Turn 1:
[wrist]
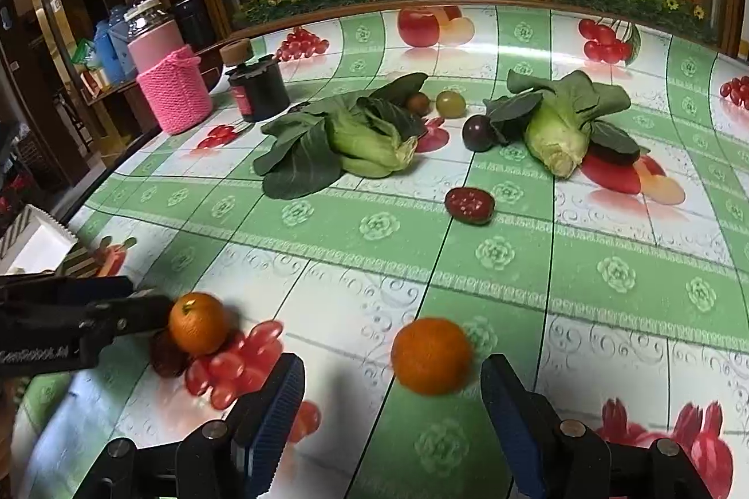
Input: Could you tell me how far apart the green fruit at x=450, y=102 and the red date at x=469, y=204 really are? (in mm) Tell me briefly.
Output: Somewhere around 131 mm.
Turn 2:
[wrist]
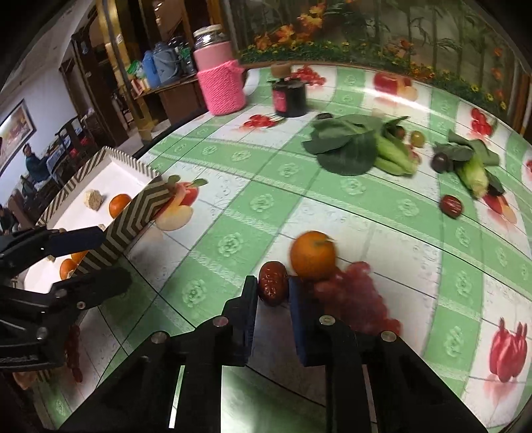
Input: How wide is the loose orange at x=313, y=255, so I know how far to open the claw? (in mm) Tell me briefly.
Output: Best guess: 30 mm.
